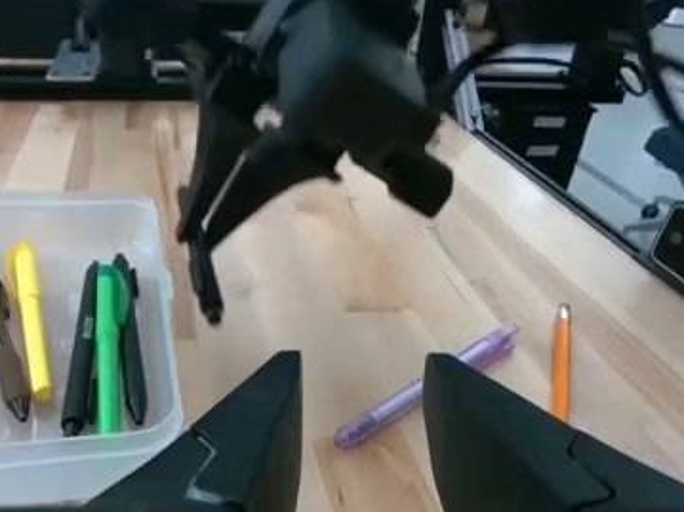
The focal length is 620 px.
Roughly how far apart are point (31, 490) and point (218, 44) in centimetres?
19.1

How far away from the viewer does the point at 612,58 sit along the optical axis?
0.822 metres

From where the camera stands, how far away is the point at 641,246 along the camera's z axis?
1.545 feet

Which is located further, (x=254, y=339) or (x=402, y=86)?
(x=254, y=339)

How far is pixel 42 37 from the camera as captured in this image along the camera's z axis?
1028mm

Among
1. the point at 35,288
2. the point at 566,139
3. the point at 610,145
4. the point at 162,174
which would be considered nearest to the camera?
the point at 35,288

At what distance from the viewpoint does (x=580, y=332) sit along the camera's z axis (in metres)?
0.379

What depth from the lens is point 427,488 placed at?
0.881ft

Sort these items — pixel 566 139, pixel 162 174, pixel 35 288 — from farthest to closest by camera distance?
pixel 566 139 → pixel 162 174 → pixel 35 288

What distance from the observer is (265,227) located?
0.462 meters

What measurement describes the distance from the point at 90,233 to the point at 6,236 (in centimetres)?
5.0

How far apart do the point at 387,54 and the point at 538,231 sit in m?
0.312

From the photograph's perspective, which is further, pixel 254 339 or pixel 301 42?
pixel 254 339

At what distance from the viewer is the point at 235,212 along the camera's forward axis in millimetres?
267

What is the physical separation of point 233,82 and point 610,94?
72.6 cm

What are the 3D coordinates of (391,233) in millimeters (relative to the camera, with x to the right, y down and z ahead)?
(37, -17, 474)

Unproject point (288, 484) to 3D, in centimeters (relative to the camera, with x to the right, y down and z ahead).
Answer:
(-0.7, 3.1, 8.3)

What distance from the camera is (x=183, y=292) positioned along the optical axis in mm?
377

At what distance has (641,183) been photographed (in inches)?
111.26

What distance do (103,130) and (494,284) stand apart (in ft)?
1.316

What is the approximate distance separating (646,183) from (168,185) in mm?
2755

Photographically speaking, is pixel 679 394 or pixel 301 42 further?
pixel 679 394

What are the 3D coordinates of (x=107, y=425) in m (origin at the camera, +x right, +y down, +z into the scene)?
(-0.101, 0.073, 0.257)
